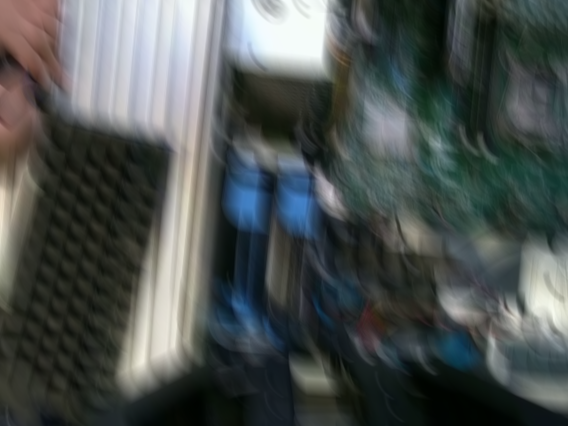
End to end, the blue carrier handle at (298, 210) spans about 3.9 cm.
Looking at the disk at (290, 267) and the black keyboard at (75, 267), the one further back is the black keyboard.
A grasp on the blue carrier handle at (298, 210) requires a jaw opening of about 2.1 cm.
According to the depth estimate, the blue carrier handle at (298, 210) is 22.8 cm from the camera.
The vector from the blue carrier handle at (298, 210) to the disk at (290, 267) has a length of 3.9 cm.
